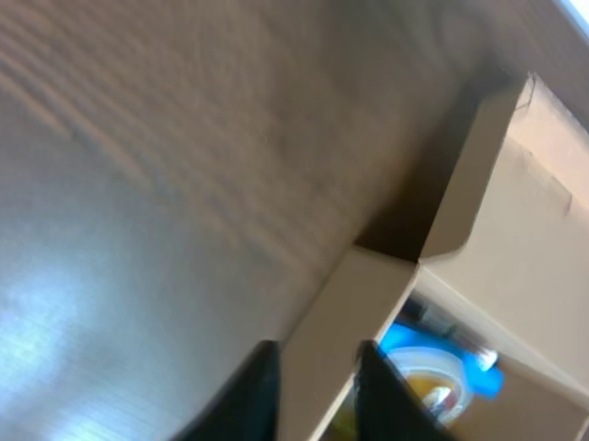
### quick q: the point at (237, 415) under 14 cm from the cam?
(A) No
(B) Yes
B

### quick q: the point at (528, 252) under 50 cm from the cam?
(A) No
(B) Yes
B

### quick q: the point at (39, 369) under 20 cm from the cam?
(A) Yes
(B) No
B

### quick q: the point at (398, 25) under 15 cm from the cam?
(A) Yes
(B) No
B

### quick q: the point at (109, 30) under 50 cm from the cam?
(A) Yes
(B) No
A

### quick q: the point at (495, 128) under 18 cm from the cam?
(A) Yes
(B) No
B

